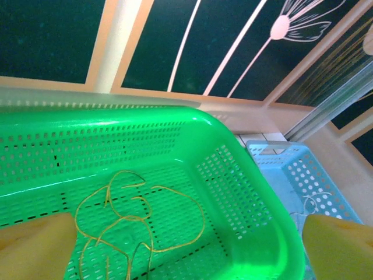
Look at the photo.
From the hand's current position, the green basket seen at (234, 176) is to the right.
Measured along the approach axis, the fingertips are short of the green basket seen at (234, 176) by 22.6 centimetres.
